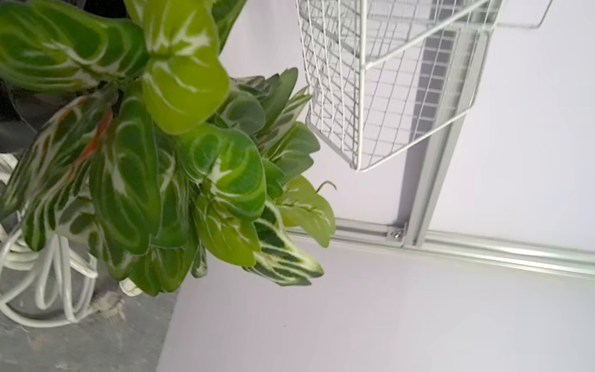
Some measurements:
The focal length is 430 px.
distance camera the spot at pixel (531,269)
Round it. About 76 centimetres
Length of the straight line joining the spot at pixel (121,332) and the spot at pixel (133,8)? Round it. About 51 centimetres
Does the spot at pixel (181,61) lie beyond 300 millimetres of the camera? No
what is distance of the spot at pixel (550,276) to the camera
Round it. About 76 centimetres
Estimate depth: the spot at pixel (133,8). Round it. About 15 centimetres
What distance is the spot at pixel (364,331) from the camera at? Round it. About 74 centimetres
